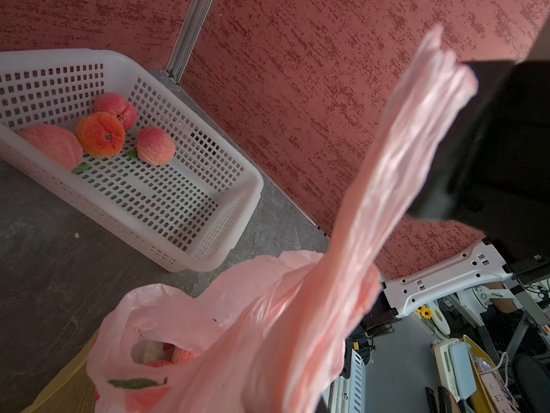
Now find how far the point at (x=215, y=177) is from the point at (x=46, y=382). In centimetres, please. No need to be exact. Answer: Approximately 36 cm.
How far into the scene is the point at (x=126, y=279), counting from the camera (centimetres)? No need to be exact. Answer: Around 34 cm.
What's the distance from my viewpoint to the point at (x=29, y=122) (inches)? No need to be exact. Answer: The point at (x=29, y=122) sits about 14 in away.
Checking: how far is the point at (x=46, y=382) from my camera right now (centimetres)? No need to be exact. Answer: That's 25 cm.
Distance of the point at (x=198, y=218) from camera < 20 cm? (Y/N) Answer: N
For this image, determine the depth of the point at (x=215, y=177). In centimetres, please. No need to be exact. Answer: Its depth is about 51 cm.
